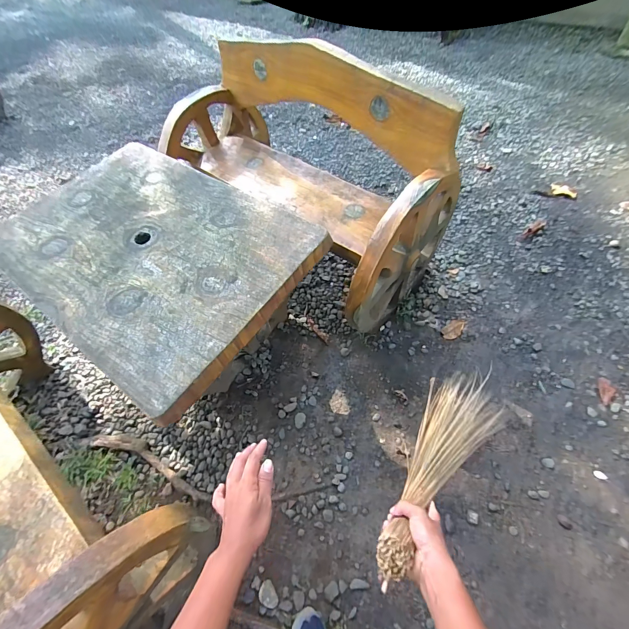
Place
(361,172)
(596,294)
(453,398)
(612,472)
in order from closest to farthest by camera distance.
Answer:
(453,398) → (612,472) → (596,294) → (361,172)

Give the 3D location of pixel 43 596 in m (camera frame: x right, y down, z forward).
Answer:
(-0.430, 0.448, 0.511)

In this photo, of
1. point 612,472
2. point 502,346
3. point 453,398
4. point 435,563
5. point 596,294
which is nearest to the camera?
point 435,563

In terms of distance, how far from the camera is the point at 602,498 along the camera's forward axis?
1076mm

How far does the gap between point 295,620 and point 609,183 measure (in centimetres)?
286.3

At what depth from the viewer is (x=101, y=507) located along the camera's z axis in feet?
3.77

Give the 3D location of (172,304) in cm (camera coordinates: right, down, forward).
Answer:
(-34.5, -2.5, 78.3)

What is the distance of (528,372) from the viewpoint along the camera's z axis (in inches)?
52.79

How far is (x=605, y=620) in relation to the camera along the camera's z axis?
935mm

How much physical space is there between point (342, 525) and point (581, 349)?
4.053 feet

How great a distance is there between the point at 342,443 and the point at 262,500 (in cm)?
86.9

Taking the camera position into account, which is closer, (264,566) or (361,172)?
(264,566)

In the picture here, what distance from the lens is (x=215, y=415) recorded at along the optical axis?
4.317ft

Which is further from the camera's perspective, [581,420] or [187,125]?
[187,125]

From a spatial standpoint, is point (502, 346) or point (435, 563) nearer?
point (435, 563)

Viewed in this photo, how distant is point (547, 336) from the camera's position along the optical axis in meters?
1.44

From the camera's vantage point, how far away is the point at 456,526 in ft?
3.48

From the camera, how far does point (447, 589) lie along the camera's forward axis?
1.258ft

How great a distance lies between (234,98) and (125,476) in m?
1.73

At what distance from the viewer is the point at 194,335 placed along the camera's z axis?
0.72 metres

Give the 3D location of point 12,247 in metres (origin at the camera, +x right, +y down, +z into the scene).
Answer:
(-0.907, -0.201, 0.965)

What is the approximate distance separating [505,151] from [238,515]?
2859 millimetres

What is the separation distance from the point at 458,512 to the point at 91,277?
4.410ft
